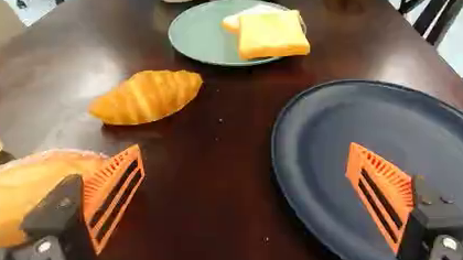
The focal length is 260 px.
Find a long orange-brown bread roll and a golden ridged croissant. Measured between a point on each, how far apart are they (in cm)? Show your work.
Long orange-brown bread roll: at (9, 205), depth ≈ 19.2 cm
Golden ridged croissant: at (148, 98), depth ≈ 32.2 cm
Gap across the image ≈ 9.8 cm
Depth gap = 32.2 - 19.2 = 13.0 cm
Straight-line distance = sqrt(gap across the image^2 + depth gap^2) = sqrt(9.8^2 + 13.0^2) = 16.3 cm
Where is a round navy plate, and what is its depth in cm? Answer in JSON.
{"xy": [378, 111], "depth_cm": 34.1}
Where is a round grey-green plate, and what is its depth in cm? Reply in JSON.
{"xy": [197, 34], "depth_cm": 49.8}
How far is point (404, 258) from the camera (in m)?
0.120
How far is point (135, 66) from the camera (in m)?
0.436
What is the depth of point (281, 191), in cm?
24.4
